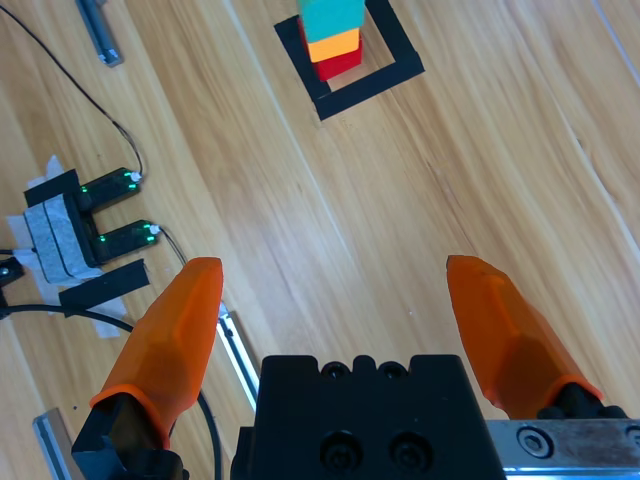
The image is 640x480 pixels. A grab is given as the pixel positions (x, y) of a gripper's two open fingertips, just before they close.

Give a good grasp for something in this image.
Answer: [[65, 191], [107, 275]]

